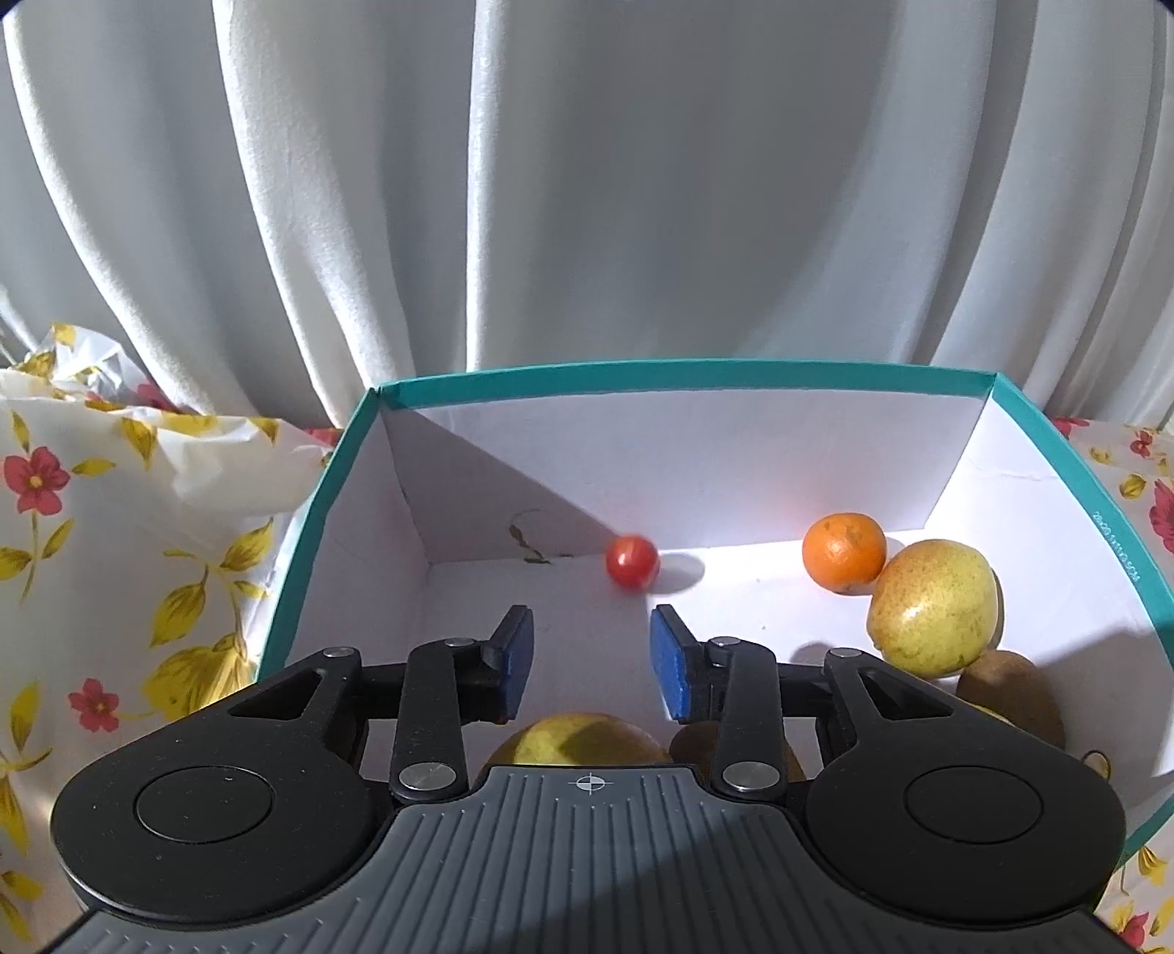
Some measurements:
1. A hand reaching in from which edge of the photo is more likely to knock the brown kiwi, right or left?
right
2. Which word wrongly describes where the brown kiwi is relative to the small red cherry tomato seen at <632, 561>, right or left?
left
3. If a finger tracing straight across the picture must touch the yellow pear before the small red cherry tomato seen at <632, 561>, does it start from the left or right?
right
